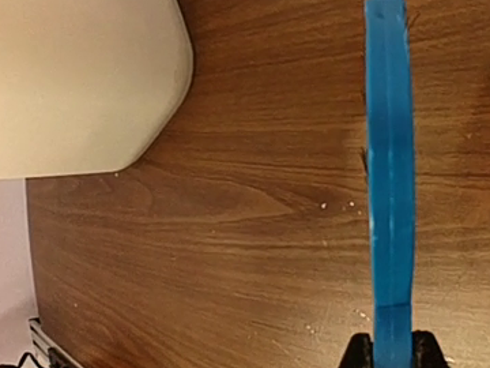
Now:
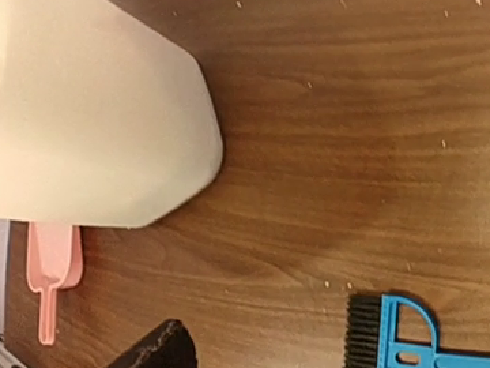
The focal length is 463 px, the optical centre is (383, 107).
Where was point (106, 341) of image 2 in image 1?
[115, 308]
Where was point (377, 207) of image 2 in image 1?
hidden
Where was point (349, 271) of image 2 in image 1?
[349, 184]
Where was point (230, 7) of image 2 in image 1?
out of view
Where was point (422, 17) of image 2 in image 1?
out of view
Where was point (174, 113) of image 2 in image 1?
[115, 17]
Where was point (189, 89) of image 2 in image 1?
out of view
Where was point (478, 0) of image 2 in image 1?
out of view
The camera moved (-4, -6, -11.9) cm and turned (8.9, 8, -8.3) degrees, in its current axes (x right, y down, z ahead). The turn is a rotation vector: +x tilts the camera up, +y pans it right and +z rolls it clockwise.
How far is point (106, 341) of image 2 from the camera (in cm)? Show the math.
Same point in image 1: (115, 308)
Lens distortion: too large to triangulate
Estimated depth ≈ 46.7 cm
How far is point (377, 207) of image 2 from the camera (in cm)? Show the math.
Same point in image 1: hidden, so can't triangulate
Estimated depth ≈ 39.7 cm
